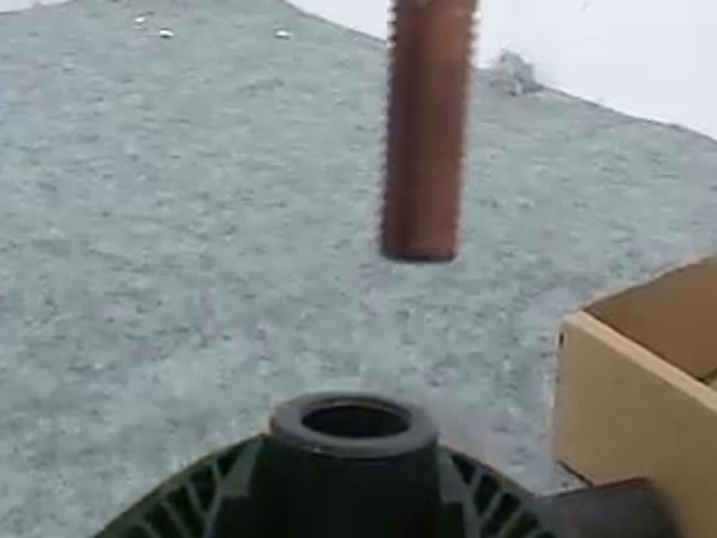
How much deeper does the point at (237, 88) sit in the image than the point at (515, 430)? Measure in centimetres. The point at (237, 88) is 25.3cm farther back.
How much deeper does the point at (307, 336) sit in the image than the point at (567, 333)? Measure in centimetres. The point at (307, 336) is 7.5cm farther back.
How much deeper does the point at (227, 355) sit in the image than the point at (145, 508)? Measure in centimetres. The point at (227, 355) is 20.0cm farther back.
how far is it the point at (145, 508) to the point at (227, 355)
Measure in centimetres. My estimate is 20.0cm.
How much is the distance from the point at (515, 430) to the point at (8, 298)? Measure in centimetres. 16.6cm
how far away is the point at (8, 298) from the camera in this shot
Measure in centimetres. Looks like 33.9cm.
